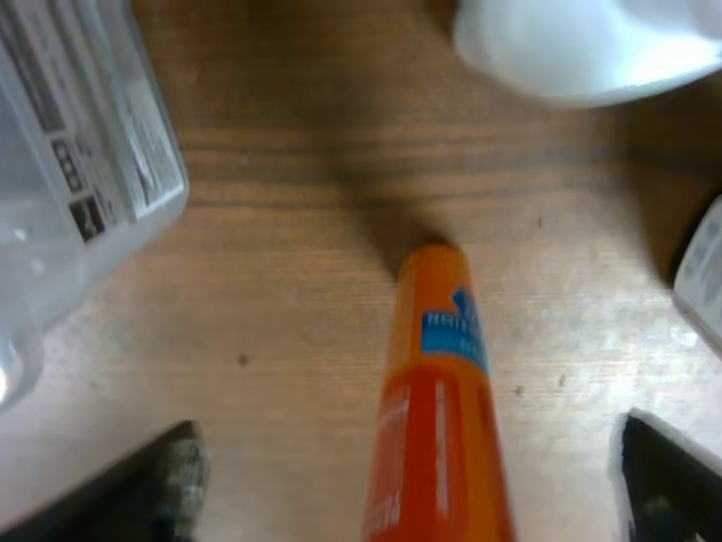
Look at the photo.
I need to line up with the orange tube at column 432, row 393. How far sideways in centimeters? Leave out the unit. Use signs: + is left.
-0.9
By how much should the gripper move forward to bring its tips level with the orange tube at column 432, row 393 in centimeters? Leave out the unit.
0.9
